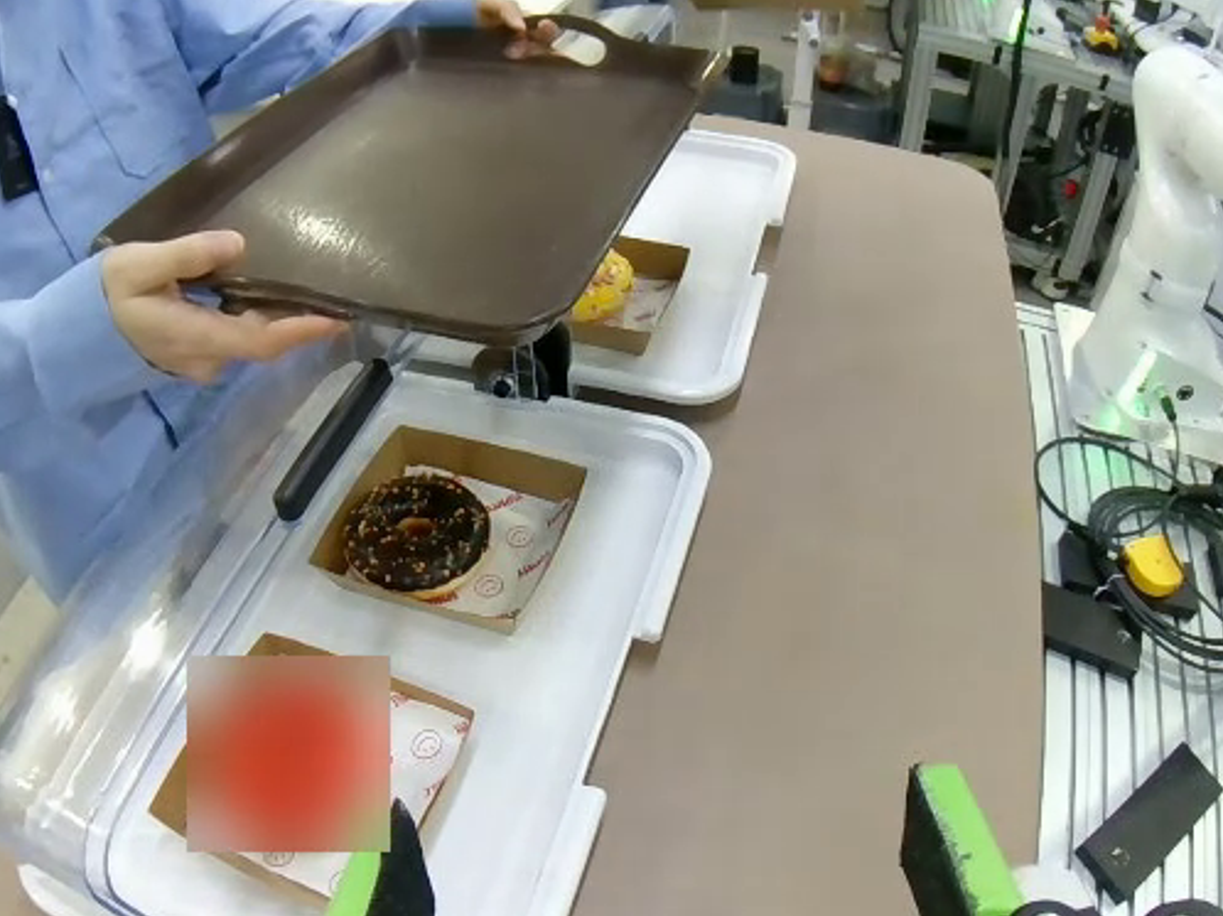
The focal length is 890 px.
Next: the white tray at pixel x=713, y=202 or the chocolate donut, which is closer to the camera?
the chocolate donut
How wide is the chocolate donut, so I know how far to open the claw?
It's about 3.6 in across.
